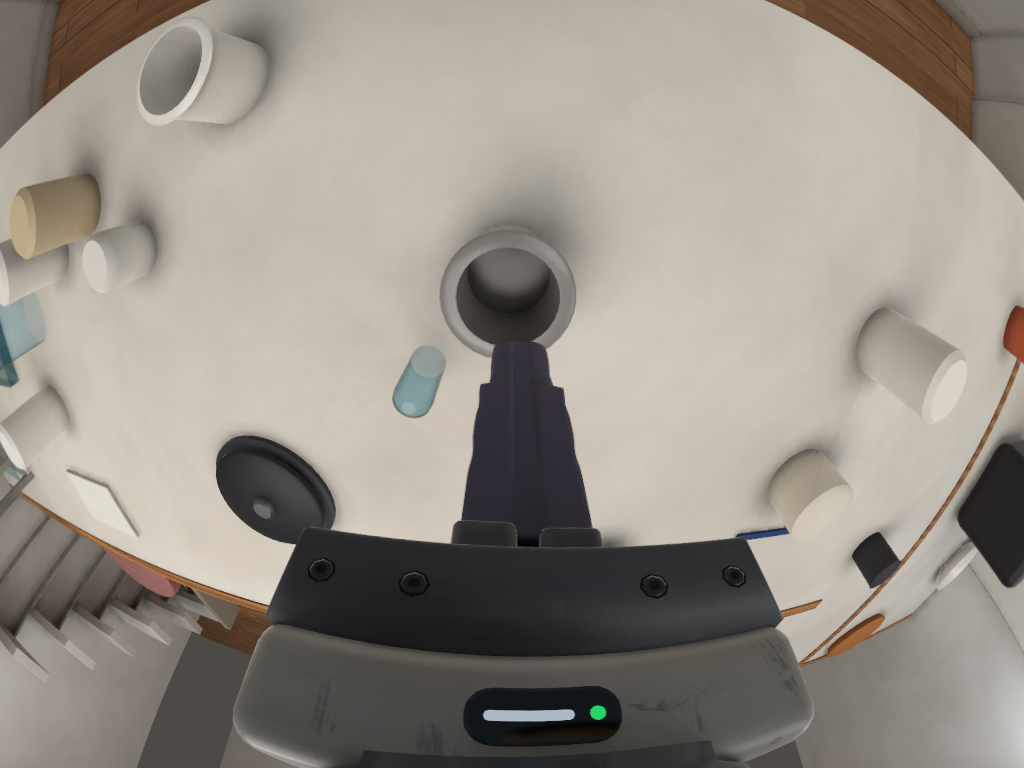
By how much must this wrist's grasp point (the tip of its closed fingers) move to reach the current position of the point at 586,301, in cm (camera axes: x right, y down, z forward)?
(6.7, -6.7, 19.9)

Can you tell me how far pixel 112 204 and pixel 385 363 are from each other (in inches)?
17.44

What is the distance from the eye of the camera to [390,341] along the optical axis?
387mm

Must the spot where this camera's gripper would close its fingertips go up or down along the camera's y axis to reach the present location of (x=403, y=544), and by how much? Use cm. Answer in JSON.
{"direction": "down", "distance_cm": 3.6}

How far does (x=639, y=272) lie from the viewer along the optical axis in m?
0.353

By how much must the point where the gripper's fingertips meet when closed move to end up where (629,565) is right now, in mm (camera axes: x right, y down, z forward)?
(16, 40, -110)

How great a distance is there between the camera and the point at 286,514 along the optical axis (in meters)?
0.476

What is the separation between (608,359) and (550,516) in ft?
1.090

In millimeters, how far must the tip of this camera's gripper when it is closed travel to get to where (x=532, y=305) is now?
202

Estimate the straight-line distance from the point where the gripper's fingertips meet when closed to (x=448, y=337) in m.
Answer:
0.229

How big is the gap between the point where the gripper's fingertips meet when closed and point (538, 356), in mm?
19

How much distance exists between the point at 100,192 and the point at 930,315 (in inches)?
45.87

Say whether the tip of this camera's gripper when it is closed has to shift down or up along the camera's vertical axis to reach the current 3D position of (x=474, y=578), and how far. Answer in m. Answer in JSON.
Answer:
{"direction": "down", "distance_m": 0.040}

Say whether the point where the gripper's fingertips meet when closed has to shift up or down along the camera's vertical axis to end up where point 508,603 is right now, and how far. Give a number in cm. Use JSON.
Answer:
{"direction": "down", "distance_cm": 4.2}

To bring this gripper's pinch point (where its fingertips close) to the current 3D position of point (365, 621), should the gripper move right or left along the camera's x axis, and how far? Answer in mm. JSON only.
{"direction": "left", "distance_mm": 23}

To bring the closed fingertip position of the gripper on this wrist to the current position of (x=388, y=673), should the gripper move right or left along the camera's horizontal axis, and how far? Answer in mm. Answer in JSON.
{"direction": "left", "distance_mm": 18}

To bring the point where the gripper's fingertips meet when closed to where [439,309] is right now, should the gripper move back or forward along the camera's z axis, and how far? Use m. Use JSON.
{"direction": "forward", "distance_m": 0.203}

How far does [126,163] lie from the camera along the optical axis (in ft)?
0.874

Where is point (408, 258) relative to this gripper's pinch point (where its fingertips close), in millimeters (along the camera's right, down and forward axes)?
(-98, -105, 179)

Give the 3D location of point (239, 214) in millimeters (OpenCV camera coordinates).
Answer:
(-277, -172, 317)
